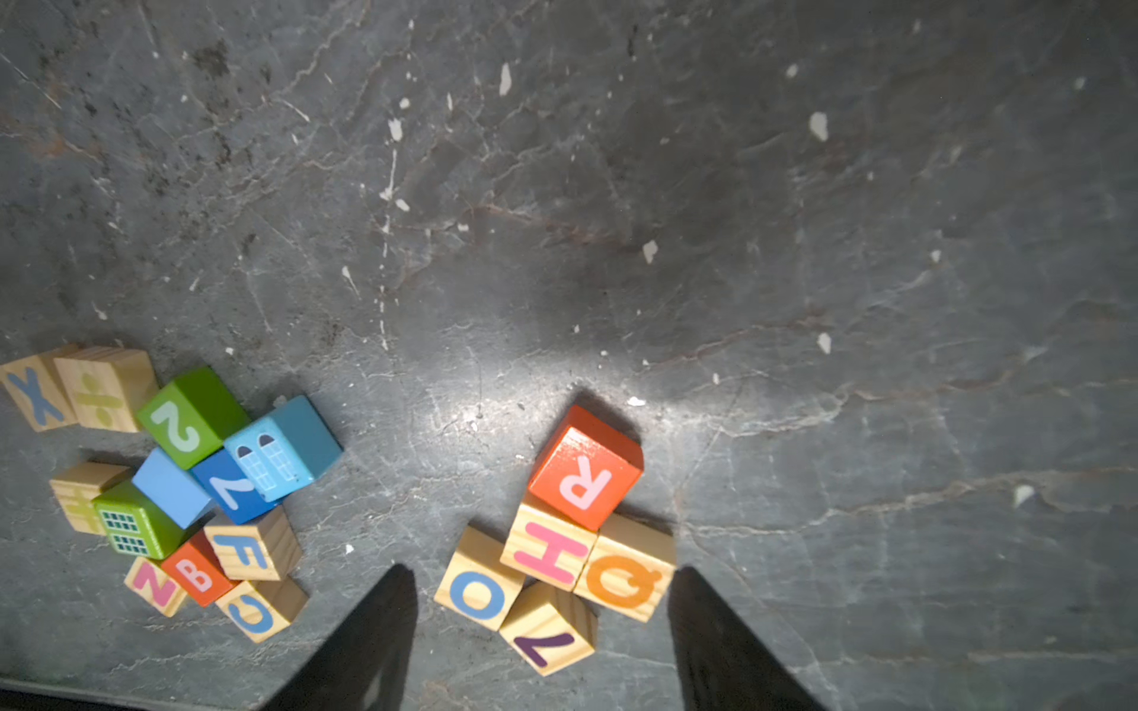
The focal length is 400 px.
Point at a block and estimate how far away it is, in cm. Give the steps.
Pixel: (480, 586)
Endpoints: (464, 615), (502, 543)
Size in pixels = sqrt((502 - 464)^2 + (615 - 543)^2) = 81 px
True size ≈ 3.3 cm
Depth = focal length * true size / size in pixels = 400 * 3.3 / 81 = 16.3 cm
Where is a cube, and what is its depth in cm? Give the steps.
Pixel: (286, 450)
Endpoints: (262, 417), (307, 484)
Size in pixels = sqrt((307 - 262)^2 + (484 - 417)^2) = 81 px
True size ≈ 2.9 cm
Depth = focal length * true size / size in pixels = 400 * 2.9 / 81 = 14.3 cm
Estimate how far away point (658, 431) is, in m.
0.14
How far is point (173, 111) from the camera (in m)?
0.13
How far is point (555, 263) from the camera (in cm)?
12.8
